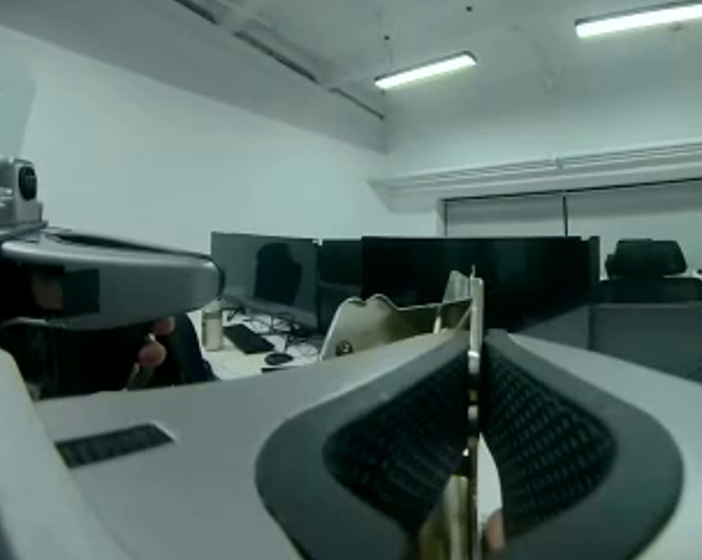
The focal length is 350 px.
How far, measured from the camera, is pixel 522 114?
3519 millimetres

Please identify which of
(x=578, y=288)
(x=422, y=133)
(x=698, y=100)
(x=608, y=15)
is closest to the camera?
(x=578, y=288)

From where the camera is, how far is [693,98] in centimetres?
198.1

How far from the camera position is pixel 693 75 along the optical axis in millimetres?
1905

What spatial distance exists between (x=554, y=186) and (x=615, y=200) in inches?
30.05

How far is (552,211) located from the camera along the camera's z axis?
377.3 centimetres

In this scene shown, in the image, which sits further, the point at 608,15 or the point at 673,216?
the point at 673,216

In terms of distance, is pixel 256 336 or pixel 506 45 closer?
pixel 256 336

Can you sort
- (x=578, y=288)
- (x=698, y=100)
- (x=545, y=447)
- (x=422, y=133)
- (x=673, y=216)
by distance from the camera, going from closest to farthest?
1. (x=545, y=447)
2. (x=578, y=288)
3. (x=698, y=100)
4. (x=673, y=216)
5. (x=422, y=133)

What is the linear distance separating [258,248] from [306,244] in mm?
448

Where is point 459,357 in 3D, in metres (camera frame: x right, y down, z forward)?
(0.031, 0.025, 0.107)

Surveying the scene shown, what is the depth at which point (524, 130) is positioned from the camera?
353.3 cm

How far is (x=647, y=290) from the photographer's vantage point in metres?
1.299

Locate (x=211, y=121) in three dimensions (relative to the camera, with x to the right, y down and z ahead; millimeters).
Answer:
(-1600, -1583, 3702)

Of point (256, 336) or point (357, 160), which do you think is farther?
point (357, 160)

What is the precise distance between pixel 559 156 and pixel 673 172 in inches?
50.80

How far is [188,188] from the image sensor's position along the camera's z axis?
3636 millimetres

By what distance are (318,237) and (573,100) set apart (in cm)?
363.1

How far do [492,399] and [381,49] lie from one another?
4.532m

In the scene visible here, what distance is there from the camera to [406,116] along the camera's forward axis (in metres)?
4.955

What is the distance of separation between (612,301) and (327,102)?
448.0 centimetres

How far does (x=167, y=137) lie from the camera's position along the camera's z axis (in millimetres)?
3418

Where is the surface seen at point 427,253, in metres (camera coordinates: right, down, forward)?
(0.196, -0.065, 0.923)
